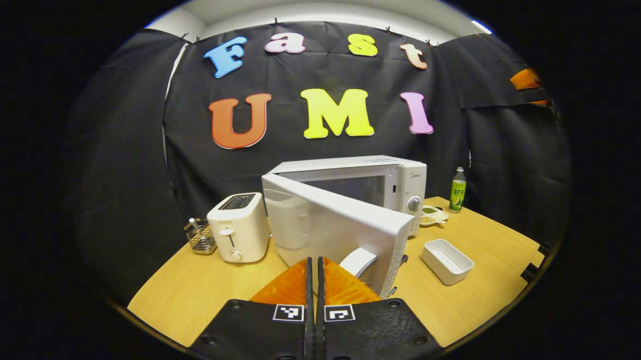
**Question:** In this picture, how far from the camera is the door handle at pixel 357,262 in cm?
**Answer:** In this image, the depth of the door handle at pixel 357,262 is roughly 12.6 cm.

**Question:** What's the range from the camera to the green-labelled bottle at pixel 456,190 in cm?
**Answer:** The image puts the green-labelled bottle at pixel 456,190 at a depth of 50.6 cm.

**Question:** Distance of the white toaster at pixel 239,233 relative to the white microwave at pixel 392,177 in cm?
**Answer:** Taking depth into account, the white microwave at pixel 392,177 and the white toaster at pixel 239,233 are 38.2 cm apart.

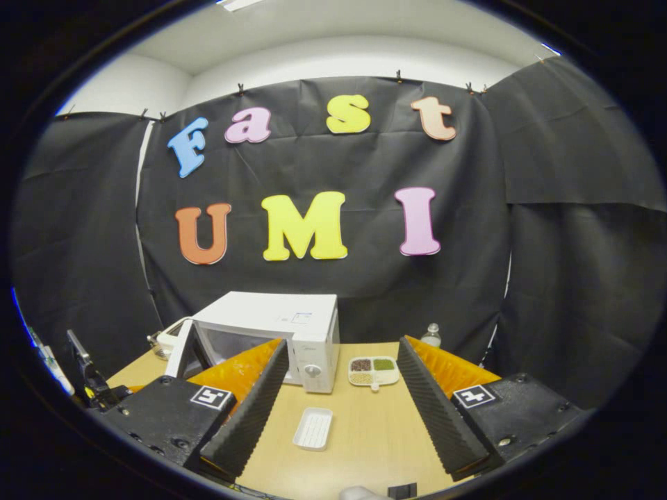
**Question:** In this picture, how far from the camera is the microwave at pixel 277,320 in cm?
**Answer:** In this image, the depth of the microwave at pixel 277,320 is roughly 56.2 cm.

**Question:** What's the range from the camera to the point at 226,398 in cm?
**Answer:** The image puts the point at 226,398 at a depth of 6.2 cm.

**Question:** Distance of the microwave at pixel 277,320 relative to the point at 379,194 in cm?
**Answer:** Taking depth into account, the point at 379,194 and the microwave at pixel 277,320 are 63.2 cm apart.

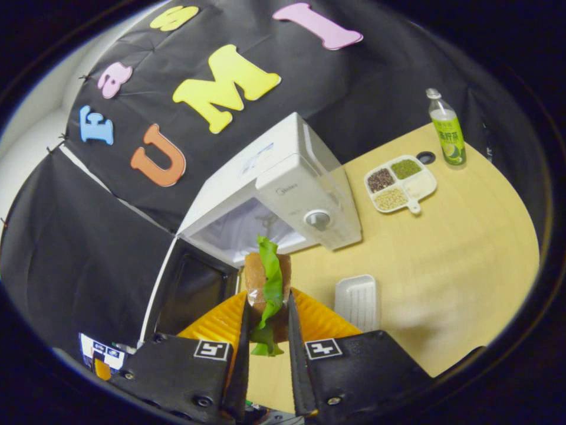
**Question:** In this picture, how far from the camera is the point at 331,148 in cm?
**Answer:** In this image, the depth of the point at 331,148 is roughly 61.8 cm.

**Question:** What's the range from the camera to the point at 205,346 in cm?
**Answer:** The image puts the point at 205,346 at a depth of 5.9 cm.

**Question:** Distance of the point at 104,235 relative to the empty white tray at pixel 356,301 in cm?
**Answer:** Taking depth into account, the empty white tray at pixel 356,301 and the point at 104,235 are 112.7 cm apart.

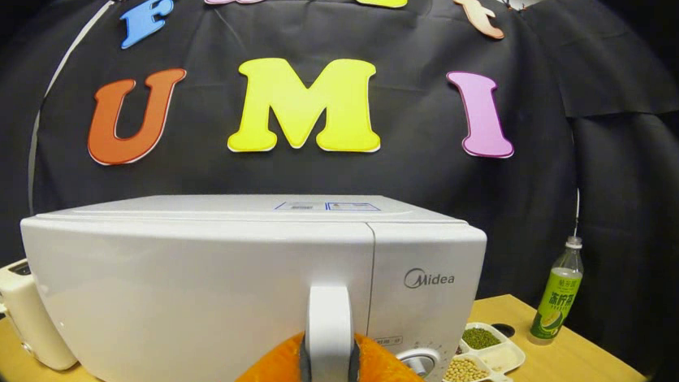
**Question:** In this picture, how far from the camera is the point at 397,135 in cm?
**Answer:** In this image, the depth of the point at 397,135 is roughly 59.1 cm.

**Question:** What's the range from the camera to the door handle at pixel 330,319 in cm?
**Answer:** The image puts the door handle at pixel 330,319 at a depth of 10.1 cm.

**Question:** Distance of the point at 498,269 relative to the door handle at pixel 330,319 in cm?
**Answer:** Taking depth into account, the door handle at pixel 330,319 and the point at 498,269 are 64.8 cm apart.

